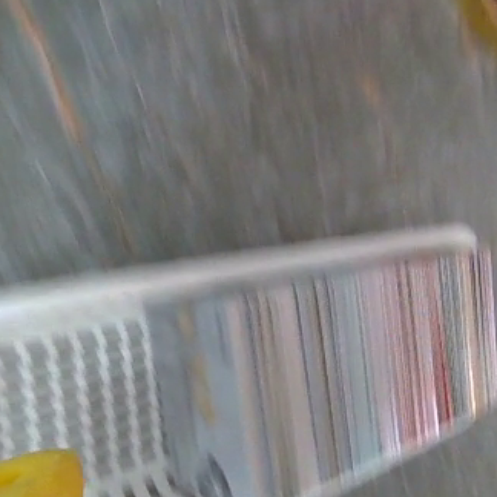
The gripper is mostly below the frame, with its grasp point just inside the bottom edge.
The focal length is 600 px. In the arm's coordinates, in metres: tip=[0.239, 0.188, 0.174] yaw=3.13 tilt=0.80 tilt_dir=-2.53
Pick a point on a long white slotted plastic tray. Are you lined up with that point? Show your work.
Long white slotted plastic tray: pixel (17, 371)
Going straight down, the gripper lands at: (13, 343)
Offset right in the image ≈ 0.001 m
Offset up in the image ≈ -0.010 m
Image right, in the arm's axes = (cos(yaw), sin(yaw)) = (cos(3.13), sin(3.13)) = (-1.000, 0.012)
Image up, in the arm's axes = (-sin(yaw), cos(yaw)) = (-0.012, -1.000)
Move = offset right × image right + offset up × image up = 0.001 × (-1.000, 0.012) + (-0.010) × (-0.012, -1.000) = (-0.001, 0.010) m
Target = tip + move = (0.239, 0.188) + (-0.001, 0.010) = (0.238, 0.198) m
Distance to move = √((-0.001)² + 0.010²) = 0.010 m
Lined up (within 0.02 m)? 0.010 < 0.02, so yes
